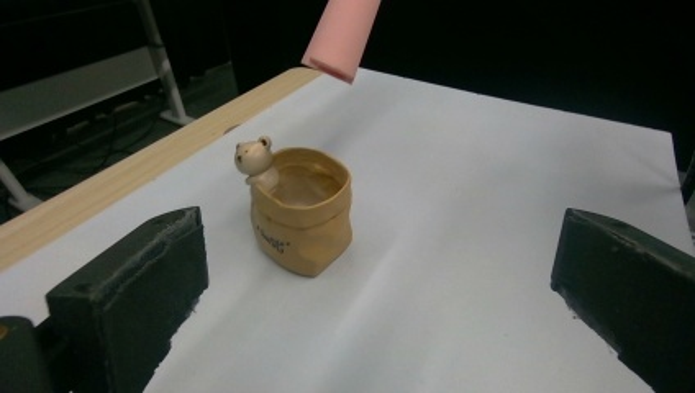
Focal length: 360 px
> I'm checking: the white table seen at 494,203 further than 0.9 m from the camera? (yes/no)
no
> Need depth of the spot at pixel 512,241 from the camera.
roughly 0.325 m
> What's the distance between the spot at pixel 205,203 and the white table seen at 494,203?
roughly 0.294 m
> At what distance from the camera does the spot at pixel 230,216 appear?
roughly 0.344 m
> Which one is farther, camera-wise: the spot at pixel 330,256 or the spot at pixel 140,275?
the spot at pixel 330,256
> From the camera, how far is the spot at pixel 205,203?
roughly 0.359 m
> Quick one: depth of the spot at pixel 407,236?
roughly 0.328 m
